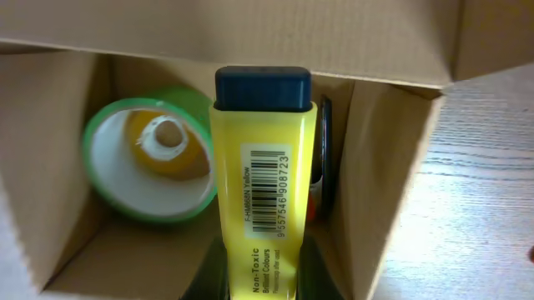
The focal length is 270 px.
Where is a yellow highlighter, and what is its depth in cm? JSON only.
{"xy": [264, 109], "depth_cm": 6.4}
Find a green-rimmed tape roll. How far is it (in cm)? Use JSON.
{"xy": [156, 199], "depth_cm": 20.8}
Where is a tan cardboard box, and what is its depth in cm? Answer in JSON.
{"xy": [386, 50], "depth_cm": 10.7}
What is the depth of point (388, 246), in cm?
13.8
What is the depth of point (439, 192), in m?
0.24
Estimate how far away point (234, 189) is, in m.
0.07
